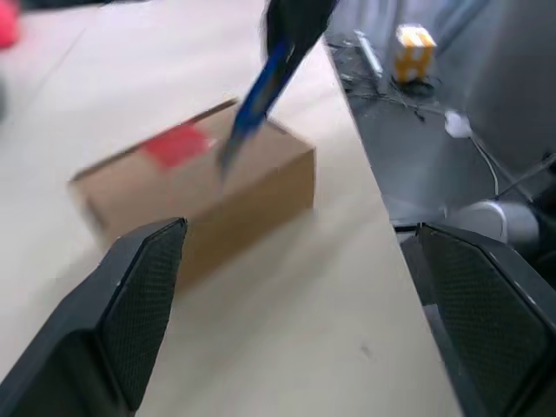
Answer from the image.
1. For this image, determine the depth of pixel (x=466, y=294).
7.8 cm
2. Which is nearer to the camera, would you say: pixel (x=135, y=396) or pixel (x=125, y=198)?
pixel (x=135, y=396)
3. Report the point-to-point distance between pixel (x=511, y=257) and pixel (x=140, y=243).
7.9 cm
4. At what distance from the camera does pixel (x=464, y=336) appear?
7.8 cm
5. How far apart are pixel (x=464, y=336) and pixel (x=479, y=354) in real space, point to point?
0.6 cm
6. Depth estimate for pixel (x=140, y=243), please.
7.4 cm
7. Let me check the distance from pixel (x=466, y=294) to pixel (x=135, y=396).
7.4 cm
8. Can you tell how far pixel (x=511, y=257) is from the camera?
7.1 cm
